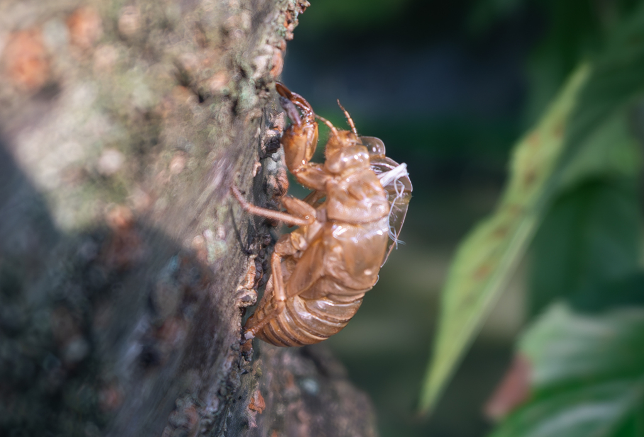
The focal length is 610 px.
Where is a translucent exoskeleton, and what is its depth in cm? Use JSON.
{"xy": [328, 230], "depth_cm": 7.1}
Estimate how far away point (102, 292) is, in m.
0.04
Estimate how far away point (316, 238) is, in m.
0.07
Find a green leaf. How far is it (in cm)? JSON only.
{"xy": [497, 242], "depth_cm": 10.7}
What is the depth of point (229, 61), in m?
0.05
